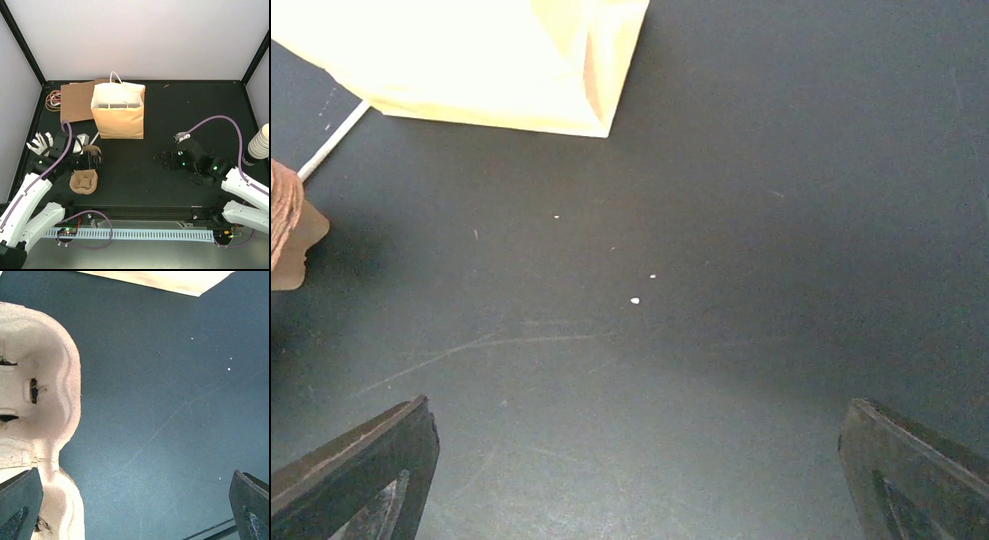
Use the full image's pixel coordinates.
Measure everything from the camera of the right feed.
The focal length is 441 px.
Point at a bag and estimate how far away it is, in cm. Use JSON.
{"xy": [495, 56], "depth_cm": 23.7}
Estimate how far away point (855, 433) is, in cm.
8.8
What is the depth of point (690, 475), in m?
0.220
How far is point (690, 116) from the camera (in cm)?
28.0
